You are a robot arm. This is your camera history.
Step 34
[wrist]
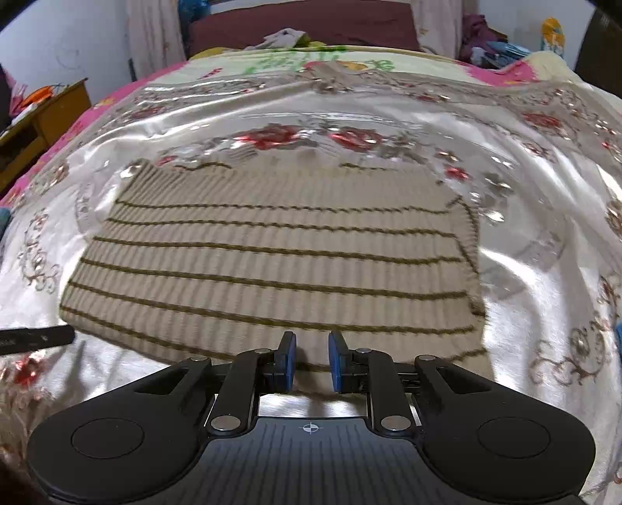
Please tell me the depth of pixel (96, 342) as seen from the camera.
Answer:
0.205 meters
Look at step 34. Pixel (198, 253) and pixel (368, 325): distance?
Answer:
0.142 meters
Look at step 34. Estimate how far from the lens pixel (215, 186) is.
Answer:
0.294 meters
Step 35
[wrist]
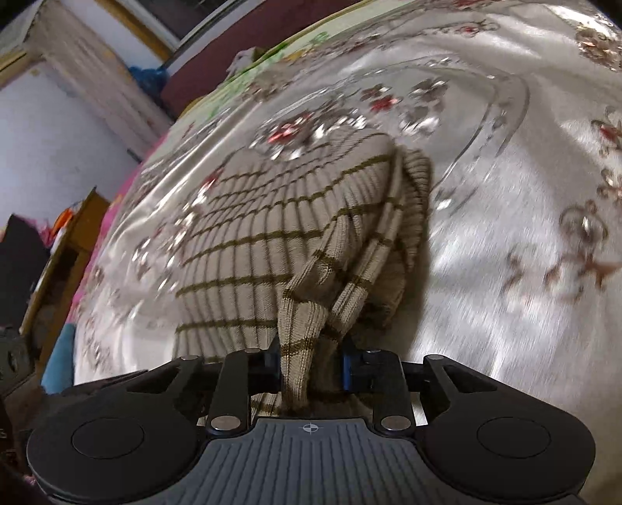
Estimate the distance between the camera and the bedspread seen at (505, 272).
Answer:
0.129 meters
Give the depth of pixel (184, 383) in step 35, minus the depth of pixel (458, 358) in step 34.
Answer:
-0.091 meters
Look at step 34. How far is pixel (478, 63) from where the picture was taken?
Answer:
1.140 meters
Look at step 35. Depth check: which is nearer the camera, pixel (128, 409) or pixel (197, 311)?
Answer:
Pixel (128, 409)
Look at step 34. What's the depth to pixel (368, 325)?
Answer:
0.184 meters
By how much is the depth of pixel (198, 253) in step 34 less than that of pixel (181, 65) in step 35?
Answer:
1.448 meters
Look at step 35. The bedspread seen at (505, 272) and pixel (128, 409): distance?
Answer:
0.169 meters
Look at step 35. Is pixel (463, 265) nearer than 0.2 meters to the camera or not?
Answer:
Yes
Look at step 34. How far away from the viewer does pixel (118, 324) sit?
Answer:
0.201 meters
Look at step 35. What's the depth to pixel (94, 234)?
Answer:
1.240 meters
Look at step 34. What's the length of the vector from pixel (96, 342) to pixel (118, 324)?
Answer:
0.042 meters
